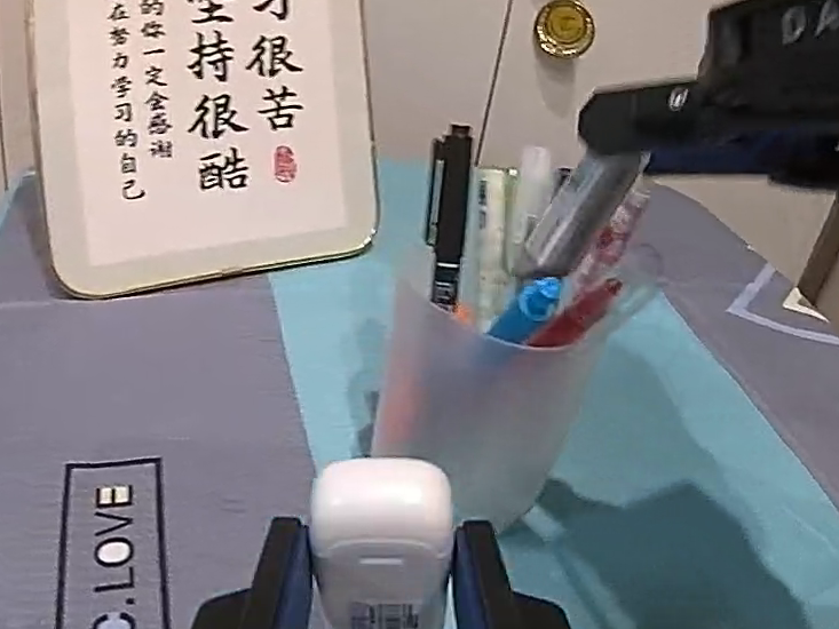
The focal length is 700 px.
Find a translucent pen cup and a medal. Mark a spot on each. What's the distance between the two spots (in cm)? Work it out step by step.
Translucent pen cup: at (491, 409), depth ≈ 21.9 cm
Medal: at (561, 28), depth ≈ 64.1 cm
Difference across the image ≈ 38.4 cm
Depth difference = 64.1 − 21.9 = 42.2 cm
Total distance = √(difference across the image² + depth difference²) = √(38.4² + 42.2²) = 57.1 cm
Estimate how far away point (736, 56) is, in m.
0.11
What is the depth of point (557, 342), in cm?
20.6
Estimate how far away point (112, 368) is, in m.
0.30
